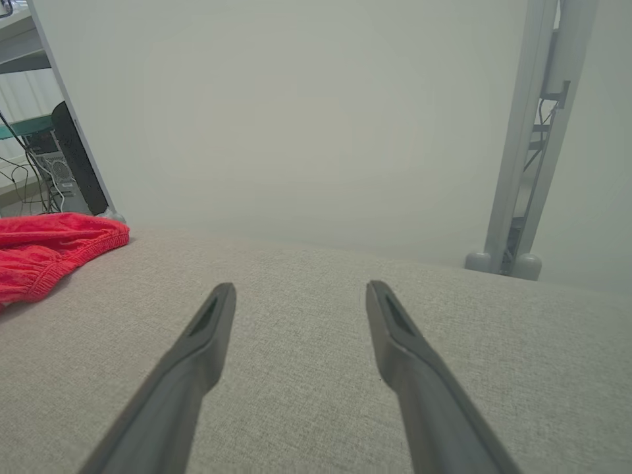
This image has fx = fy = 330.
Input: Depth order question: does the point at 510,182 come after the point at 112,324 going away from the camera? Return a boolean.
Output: true
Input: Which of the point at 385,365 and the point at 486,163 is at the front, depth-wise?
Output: point at 385,365
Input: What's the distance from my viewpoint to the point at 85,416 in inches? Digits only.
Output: 7.3
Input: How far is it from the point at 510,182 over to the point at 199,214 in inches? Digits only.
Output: 26.6
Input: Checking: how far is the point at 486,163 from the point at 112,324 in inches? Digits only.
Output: 21.5
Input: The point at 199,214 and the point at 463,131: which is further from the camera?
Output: point at 199,214
